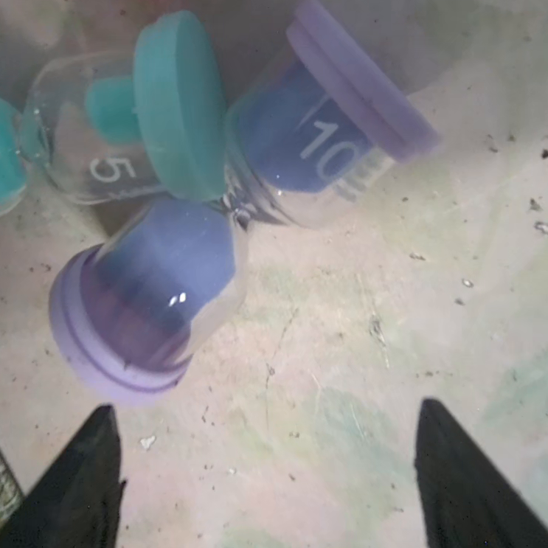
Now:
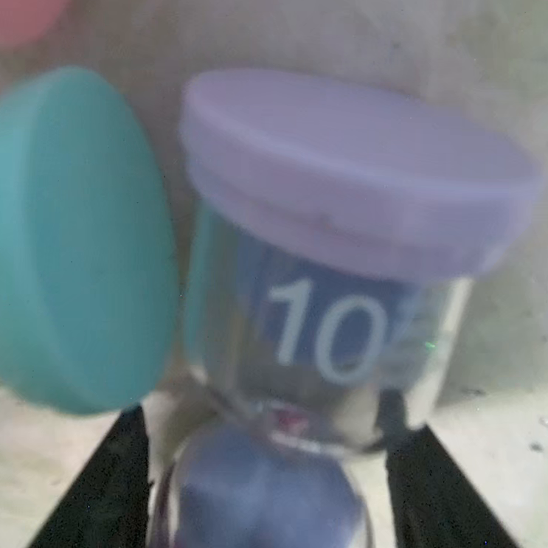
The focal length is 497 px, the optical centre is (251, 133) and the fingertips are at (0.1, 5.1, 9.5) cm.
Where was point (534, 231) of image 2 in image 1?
[458, 145]
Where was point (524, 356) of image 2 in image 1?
[451, 233]
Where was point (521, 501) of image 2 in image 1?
[448, 343]
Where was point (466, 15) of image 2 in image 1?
[418, 4]
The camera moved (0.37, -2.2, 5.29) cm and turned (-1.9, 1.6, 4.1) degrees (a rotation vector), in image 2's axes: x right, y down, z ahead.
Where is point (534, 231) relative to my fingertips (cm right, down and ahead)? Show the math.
Match in image 1: (458, 145)
Lens distortion: small
With the camera's turn undone = (458, 145) rotated by (1.9, -1.6, -4.1) degrees = (442, 114)
Shift in y = 114 - 231 = -117 px
Pixels from centre = 114 - 133 = -19 px
Depth = (focal length · move down - pixels from centre · move ahead) / shift = (497 · (-2.2) - (-19) · 5.29) / (-117) = (-1093.4 - (-100.51)) / (-117) = -992.89 / (-117) = 8.5 cm
Right of the camera = (x - centre x) · depth / focal length = (534 - 251) · 8.5 / 497 = 4.8 cm
Down from the camera = (y - centre y) · depth / focal length = (231 - 133) · 8.5 / 497 = 1.7 cm
Offset = (right, down, depth) - fingertips = (4.8, 1.7, 8.5) - (0.1, 5.1, 9.5) = (4.7, -3.4, -1.0) cm
Is that point where the fingertips would close? no
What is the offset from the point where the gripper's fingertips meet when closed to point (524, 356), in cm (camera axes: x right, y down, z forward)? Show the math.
Match in image 1: (451, 233)
Lens distortion: small
With the camera's turn undone = (451, 233) rotated by (1.9, -1.6, -4.1) degrees = (440, 201)
Shift in y = 201 - 356 = -155 px
Pixels from centre = 201 - 133 = 68 px
Depth = (focal length · move down - pixels from centre · move ahead) / shift = (497 · (-2.2) - 68 · 5.29) / (-155) = (-1093.4 - 359.72) / (-155) = -1453.12 / (-155) = 9.4 cm
Right of the camera ≈ 5.1 cm
Down from the camera ≈ 3.9 cm
Offset = (right, down, depth) - fingertips = (5.1, 3.9, 9.4) - (0.1, 5.1, 9.5) = (5.0, -1.2, -0.1) cm
Is that point where the fingertips would close? no
